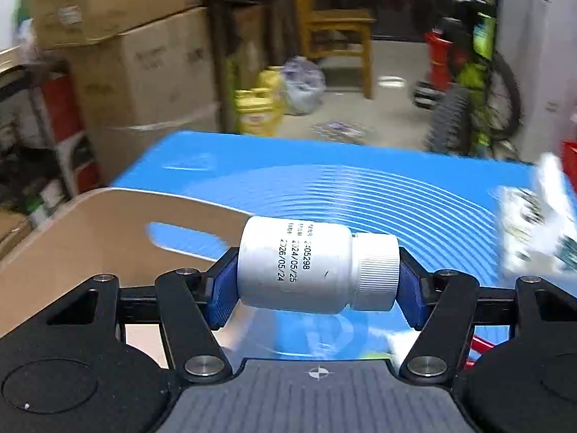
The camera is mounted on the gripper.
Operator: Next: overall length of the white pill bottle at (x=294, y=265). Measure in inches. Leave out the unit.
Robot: 2.0
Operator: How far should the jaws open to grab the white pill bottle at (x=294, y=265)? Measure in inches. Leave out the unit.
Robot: 1.1
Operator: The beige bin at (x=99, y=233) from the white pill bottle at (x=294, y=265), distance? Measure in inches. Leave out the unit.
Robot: 11.1
